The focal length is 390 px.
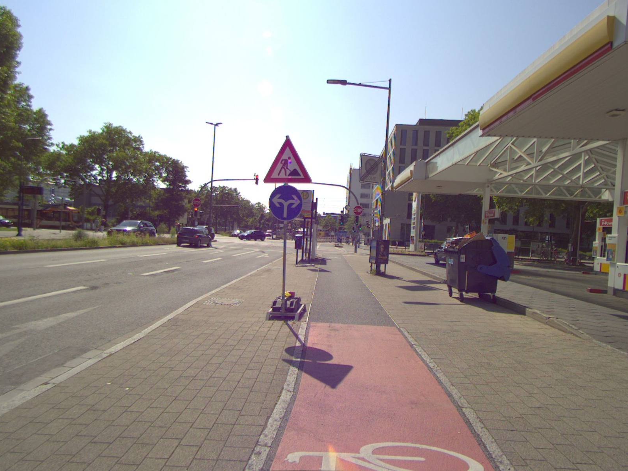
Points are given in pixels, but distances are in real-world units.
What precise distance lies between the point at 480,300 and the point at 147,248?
17.3 meters

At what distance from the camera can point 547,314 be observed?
22.9 ft

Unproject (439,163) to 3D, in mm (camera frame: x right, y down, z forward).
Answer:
(7664, -4209, 23851)

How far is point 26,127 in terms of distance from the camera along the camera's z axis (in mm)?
47076

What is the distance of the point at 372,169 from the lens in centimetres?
1510

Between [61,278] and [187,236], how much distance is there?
19.3m

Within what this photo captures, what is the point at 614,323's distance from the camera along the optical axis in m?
7.26

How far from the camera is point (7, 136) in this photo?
43486mm

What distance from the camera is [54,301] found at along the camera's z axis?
6.84 m

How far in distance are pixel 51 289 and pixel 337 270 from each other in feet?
30.2

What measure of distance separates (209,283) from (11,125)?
44908 millimetres

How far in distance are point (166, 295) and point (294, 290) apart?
2.93 meters

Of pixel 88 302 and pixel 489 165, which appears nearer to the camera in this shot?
pixel 88 302

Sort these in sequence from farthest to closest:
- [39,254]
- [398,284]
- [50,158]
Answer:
[50,158] → [39,254] → [398,284]

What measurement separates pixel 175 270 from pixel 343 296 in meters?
6.88

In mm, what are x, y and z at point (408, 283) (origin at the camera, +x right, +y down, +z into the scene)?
(2794, 1369, 11563)

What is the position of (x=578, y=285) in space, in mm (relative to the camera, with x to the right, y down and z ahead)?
(9302, 1710, 13882)

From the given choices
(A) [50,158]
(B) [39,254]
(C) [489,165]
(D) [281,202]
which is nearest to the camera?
(D) [281,202]

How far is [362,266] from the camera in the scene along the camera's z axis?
55.5 ft

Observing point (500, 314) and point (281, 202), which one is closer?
point (281, 202)

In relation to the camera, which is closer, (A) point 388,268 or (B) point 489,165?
(A) point 388,268

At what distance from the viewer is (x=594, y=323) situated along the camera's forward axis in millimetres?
7093

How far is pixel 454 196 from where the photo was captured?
69718mm
